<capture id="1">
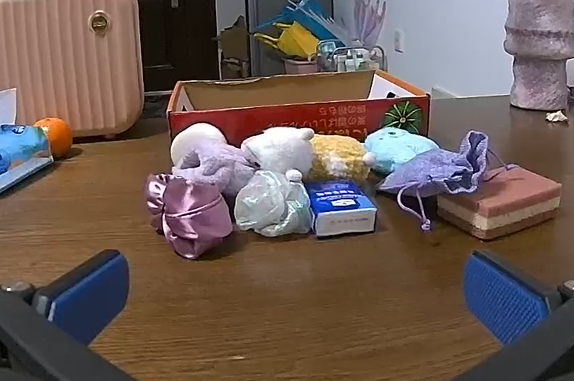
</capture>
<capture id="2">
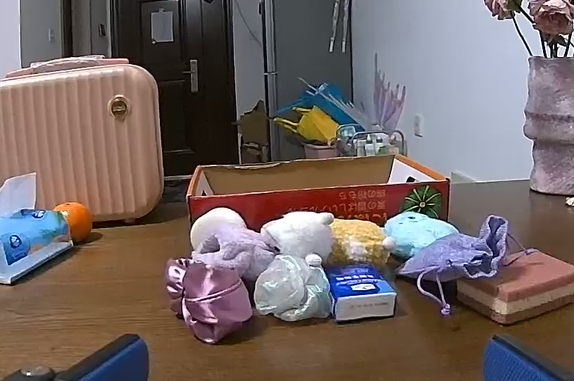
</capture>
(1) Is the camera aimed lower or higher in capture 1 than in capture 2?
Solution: Lower
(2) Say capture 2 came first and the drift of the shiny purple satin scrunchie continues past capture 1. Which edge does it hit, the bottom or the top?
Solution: The top
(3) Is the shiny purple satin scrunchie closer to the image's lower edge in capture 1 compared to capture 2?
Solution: No
